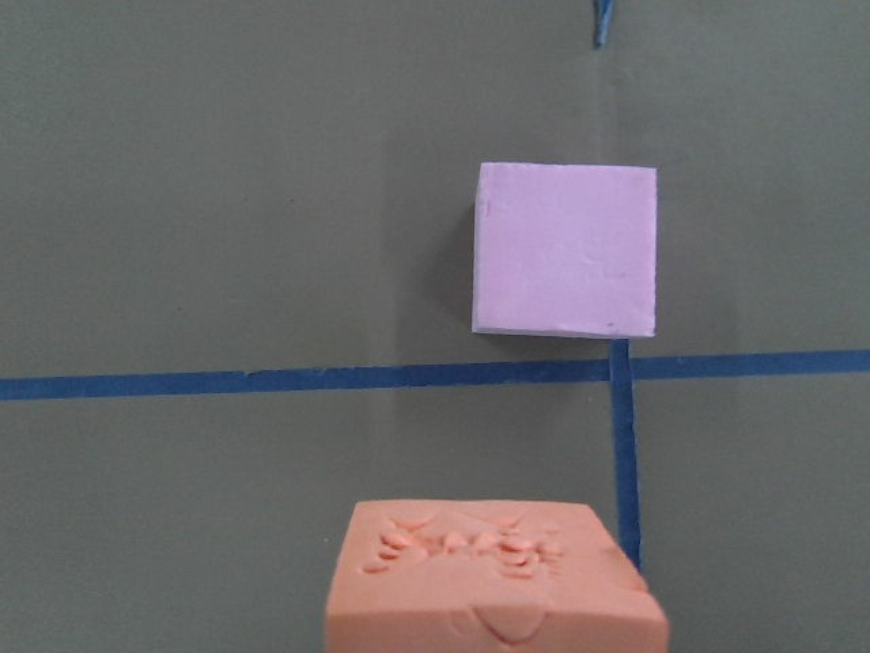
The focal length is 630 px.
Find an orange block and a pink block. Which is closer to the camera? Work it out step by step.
Orange block: at (437, 577), depth ≈ 11.9 cm
Pink block: at (563, 231), depth ≈ 22.3 cm
Comparison: 11.9 < 22.3
Answer: orange block
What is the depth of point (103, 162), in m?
0.29
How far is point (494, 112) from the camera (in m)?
0.28
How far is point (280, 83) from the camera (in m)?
0.29
